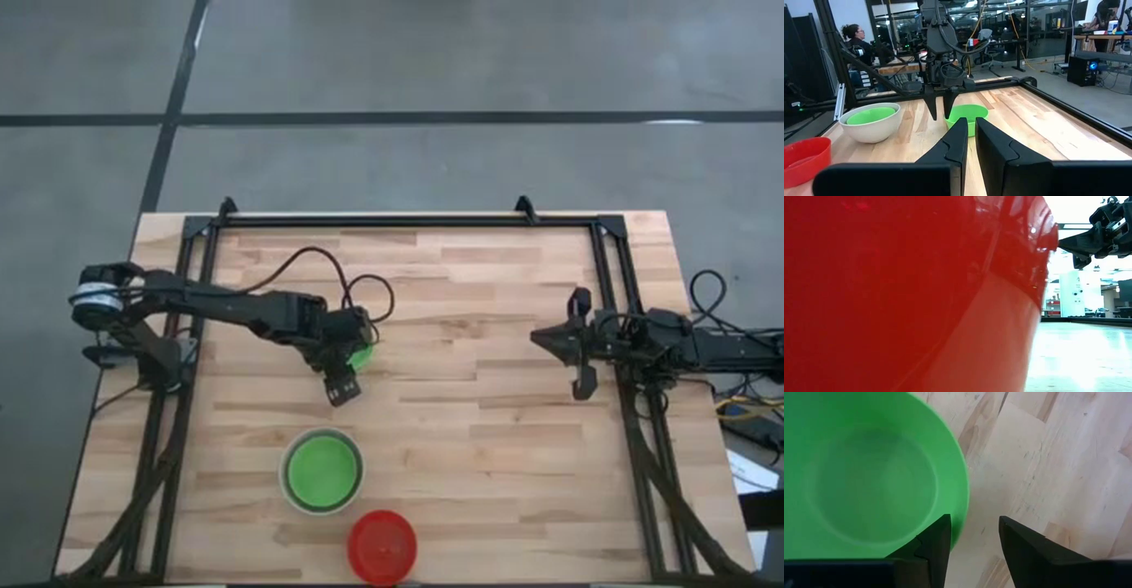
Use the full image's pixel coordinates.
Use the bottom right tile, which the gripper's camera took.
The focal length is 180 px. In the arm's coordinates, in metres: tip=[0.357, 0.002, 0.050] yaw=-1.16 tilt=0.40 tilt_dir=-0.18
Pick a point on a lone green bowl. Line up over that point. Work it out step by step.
Lone green bowl: at (865, 473)
Going straight down, the gripper lands at: (961, 513)
Offset right in the image ≈ -0.072 m
Offset up in the image ≈ 0.032 m
Image right, in the arm's axes = (cos(yaw), sin(yaw)) = (cos(-1.16), sin(-1.16)) = (0.399, -0.917)
Image up, in the arm's axes = (-sin(yaw), cos(yaw)) = (0.917, 0.399)
Move = offset right × image right + offset up × image up = -0.072 × (0.399, -0.917) + 0.032 × (0.917, 0.399) = (0.001, 0.079) m
Goal = tip + move = (0.357, 0.002) + (0.001, 0.079) = (0.358, 0.081) m
Distance to move = √(0.001² + 0.079²) = 0.079 m
Already lined up (within 0.02 m)? 0.079 ≥ 0.02, so no
